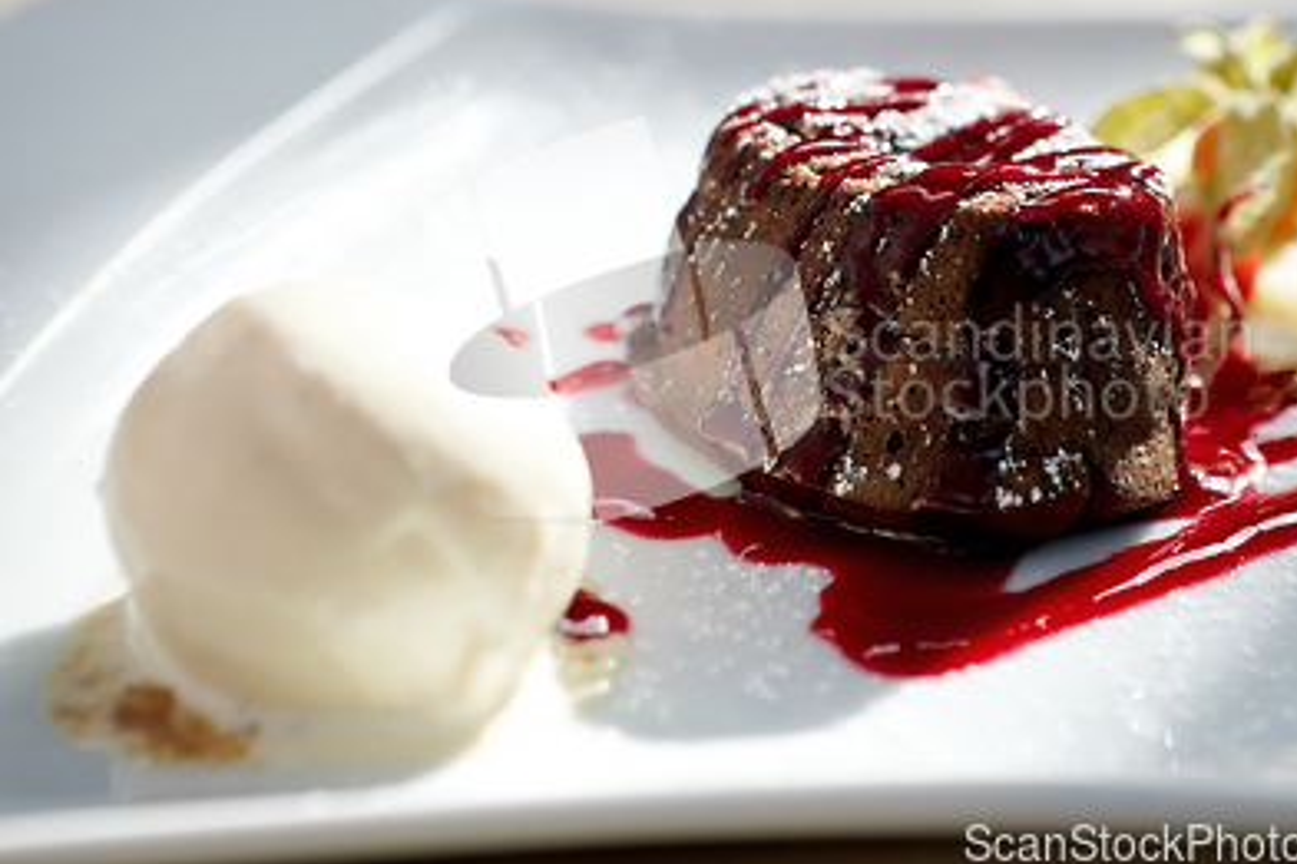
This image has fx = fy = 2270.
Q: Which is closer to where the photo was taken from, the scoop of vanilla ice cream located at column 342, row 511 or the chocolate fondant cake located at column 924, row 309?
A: scoop of vanilla ice cream
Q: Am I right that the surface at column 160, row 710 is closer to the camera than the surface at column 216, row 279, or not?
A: yes
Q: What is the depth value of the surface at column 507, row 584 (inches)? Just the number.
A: 10.3
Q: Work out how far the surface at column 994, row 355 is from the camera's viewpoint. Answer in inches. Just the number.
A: 11.5
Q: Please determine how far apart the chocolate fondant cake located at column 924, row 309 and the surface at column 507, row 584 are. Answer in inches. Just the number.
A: 2.6
